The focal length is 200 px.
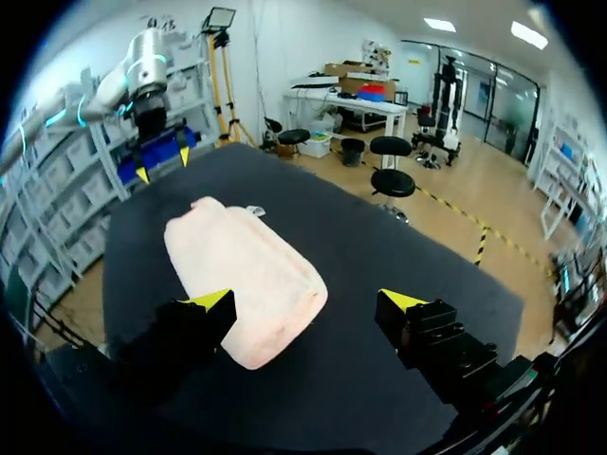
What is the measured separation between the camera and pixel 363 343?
0.233 metres

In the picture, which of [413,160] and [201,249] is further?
[413,160]

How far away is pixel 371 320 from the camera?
0.841 ft

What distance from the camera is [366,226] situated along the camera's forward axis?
15.63 inches

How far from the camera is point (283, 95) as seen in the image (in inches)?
86.38

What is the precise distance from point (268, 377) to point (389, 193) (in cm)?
114.1

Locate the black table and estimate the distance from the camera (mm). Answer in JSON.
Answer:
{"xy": [398, 237], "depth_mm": 365}

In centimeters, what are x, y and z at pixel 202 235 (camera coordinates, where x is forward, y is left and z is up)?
(37.9, 22.3, -2.1)

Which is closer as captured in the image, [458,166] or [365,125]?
[458,166]

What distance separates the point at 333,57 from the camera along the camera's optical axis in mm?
2209

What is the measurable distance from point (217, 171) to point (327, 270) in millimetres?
584

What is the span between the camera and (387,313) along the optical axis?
0.098 meters

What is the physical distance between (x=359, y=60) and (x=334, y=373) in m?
3.887

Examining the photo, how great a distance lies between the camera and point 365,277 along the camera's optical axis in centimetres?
31.3

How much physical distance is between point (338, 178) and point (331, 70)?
1789 millimetres

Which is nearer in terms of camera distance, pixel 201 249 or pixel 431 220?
pixel 201 249

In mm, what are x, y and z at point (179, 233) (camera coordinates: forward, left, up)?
(388, 293, -18)

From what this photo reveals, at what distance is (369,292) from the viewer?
11.46 inches
